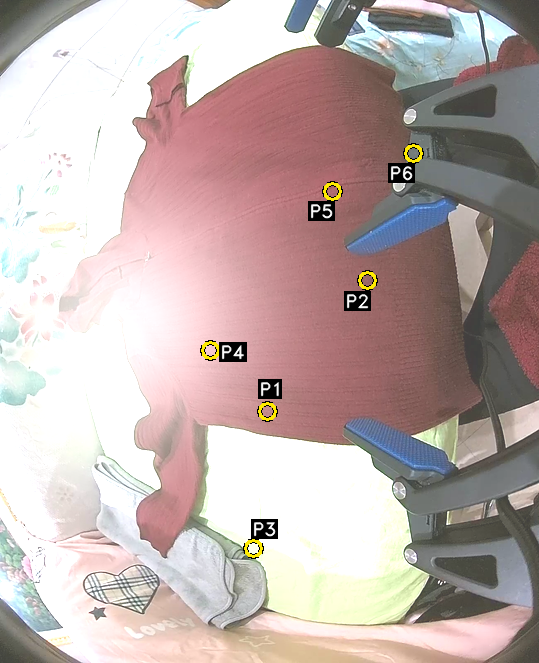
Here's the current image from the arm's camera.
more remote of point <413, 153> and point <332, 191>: Point <332, 191>
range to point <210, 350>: 28 cm
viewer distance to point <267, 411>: 24 cm
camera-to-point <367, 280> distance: 18 cm
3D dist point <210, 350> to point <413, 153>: 26 cm
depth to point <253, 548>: 29 cm
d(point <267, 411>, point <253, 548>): 26 cm
